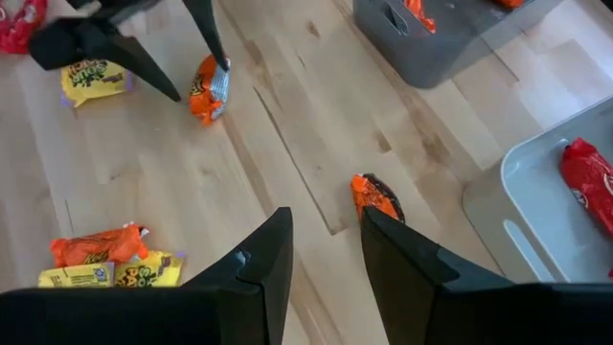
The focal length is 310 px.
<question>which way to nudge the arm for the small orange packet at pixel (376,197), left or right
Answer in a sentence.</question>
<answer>With the gripper as reference, the small orange packet at pixel (376,197) sits to the right.</answer>
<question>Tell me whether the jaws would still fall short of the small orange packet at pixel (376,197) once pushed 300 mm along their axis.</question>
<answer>no</answer>
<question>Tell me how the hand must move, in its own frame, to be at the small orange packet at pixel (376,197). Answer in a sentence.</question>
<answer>The hand-frame displacement from the fingertips to the small orange packet at pixel (376,197) is 50 mm right, 58 mm down and 142 mm forward.</answer>
